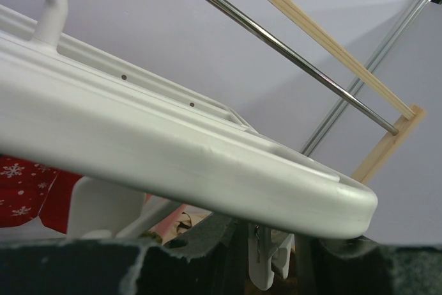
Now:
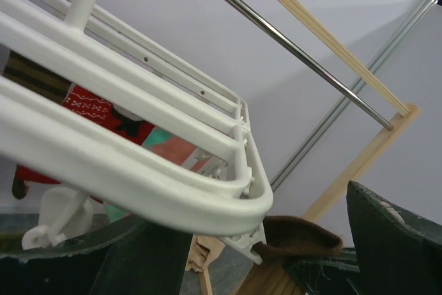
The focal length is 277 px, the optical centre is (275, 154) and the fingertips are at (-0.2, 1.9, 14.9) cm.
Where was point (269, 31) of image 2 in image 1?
[263, 36]
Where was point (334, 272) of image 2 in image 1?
out of view
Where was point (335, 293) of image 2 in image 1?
out of view
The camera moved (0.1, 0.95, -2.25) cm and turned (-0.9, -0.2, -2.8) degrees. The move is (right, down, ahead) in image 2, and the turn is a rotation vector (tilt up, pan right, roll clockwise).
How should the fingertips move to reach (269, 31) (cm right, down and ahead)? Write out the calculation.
In image 1: (263, 36)
Lens distortion: small
With the camera's turn undone = (263, 36) rotated by (0.9, 0.2, 2.8) degrees = (270, 30)
Shift in x = 270 - 269 = 1 px, too small to triangulate
Depth by eye ~ 28.5 cm
Right of the camera = (x - centre x) * depth / focal length = (269 - 275) * 28.5 / 277 = -0.6 cm
Down from the camera = (y - centre y) * depth / focal length = (31 - 154) * 28.5 / 277 = -12.7 cm
From the fingertips = (right, down, depth) - fingertips = (-0.6, -12.7, 28.5) - (-0.2, 1.9, 14.9) = (-0.4, -14.6, 13.6) cm
Between the fingers? no
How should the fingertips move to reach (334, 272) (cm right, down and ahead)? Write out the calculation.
In image 1: out of view, so can't triangulate
Depth by eye ~ 16.5 cm
Right of the camera = (x - centre x) * depth / focal length = (334 - 275) * 16.5 / 277 = 3.5 cm
Down from the camera = (y - centre y) * depth / focal length = (272 - 154) * 16.5 / 277 = 7.0 cm
From the fingertips = (right, down, depth) - fingertips = (3.5, 7.0, 16.5) - (-0.2, 1.9, 14.9) = (3.7, 5.1, 1.6) cm
Between the fingers? no
